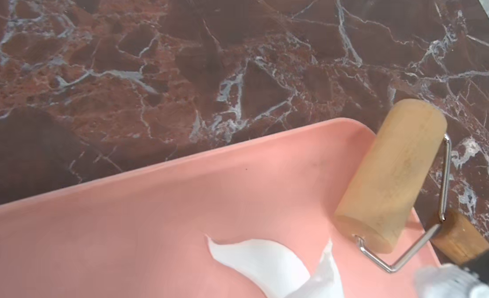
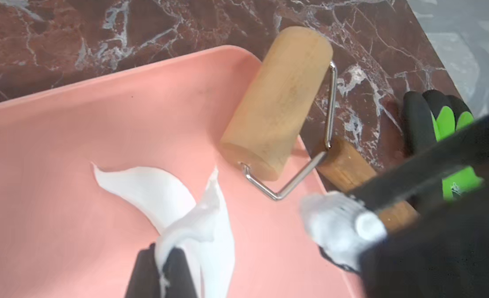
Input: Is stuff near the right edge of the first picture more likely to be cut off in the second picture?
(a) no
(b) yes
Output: (a) no
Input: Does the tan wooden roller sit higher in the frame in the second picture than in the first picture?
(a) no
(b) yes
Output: (b) yes
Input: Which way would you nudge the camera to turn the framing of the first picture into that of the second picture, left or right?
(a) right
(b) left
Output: (a) right
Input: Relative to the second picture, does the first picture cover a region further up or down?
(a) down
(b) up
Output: (b) up
